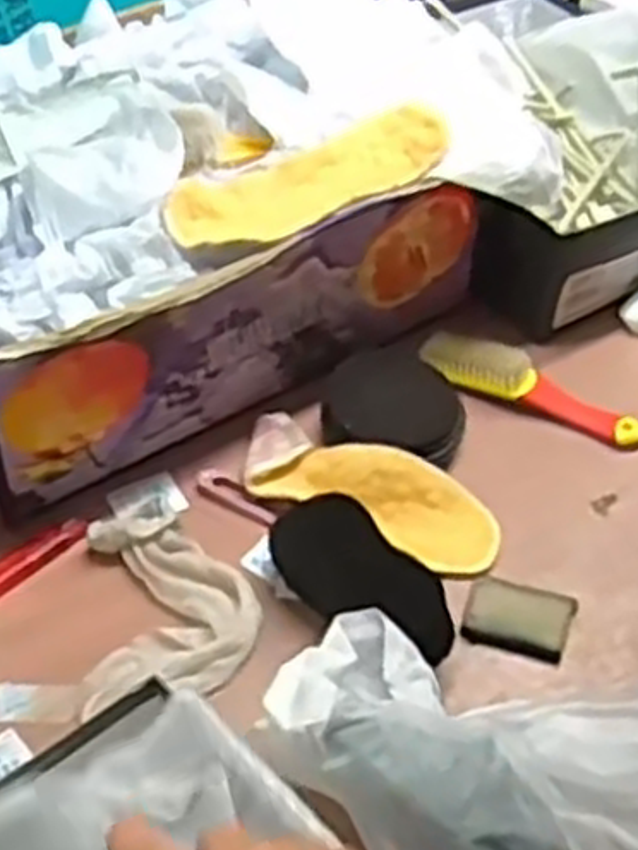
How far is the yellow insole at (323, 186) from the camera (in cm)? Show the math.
Endpoints: (167, 231), (448, 133)
Physical size ≈ 19.0 cm
Size in the image = sqrt((448 - 167)^2 + (231 - 133)^2) = 298 px
Focal length ≈ 1230 px
Depth = focal length * physical size / size in the image = 1230 * 19.0 / 298 = 78.4 cm
